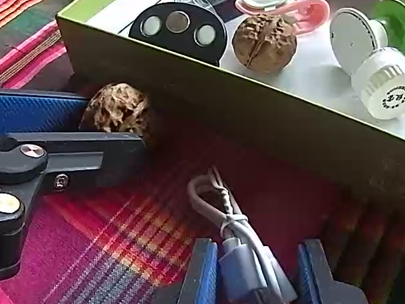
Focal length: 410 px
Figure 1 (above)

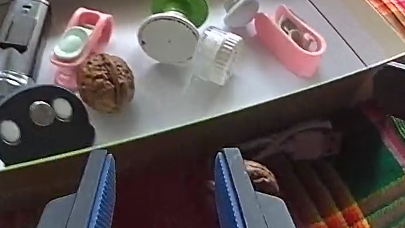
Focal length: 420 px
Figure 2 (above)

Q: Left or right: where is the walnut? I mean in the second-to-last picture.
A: right
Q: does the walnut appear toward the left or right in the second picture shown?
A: left
